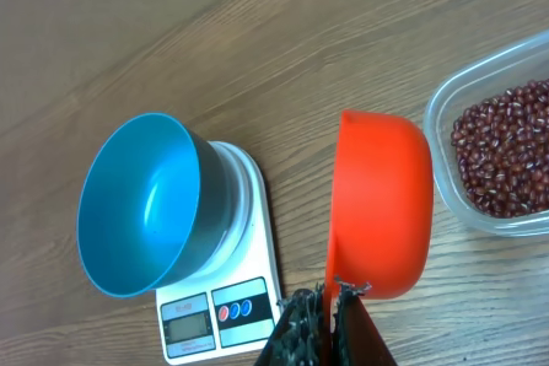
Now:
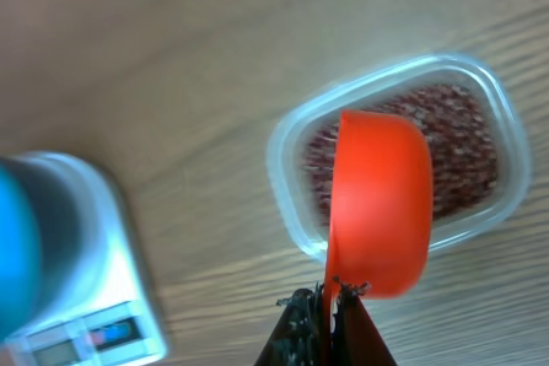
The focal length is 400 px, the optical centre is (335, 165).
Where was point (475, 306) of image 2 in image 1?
out of view
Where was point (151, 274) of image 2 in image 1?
[282, 259]
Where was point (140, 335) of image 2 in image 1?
[270, 315]
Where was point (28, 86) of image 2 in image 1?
[207, 93]
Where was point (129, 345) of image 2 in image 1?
[252, 325]
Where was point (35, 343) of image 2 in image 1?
[168, 312]
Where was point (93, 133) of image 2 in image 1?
[251, 129]
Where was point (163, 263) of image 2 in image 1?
[295, 248]
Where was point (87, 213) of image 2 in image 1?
[239, 187]
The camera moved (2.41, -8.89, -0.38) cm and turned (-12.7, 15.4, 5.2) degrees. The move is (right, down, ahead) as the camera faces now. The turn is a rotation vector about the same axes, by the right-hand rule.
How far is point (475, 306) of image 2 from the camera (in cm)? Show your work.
In image 1: out of view, so can't triangulate
Depth ≈ 31.2 cm
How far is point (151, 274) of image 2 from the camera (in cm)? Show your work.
In image 1: (282, 259)
Lens distortion: small
Corrected for the turn = (282, 259) rotated by (12.7, -15.4, -5.2) degrees = (174, 181)
Parallax in y = 181 − 274 = -93 px
Pixels from centre = 181 − 165 = 16 px
Depth = (focal length × move down − pixels from centre × move ahead) / parallax = (400 × (-8.89) − 16 × (-0.38)) / (-93) = (-3556 − (-6.08)) / (-93) = -3549.92 / (-93) = 38.2 cm
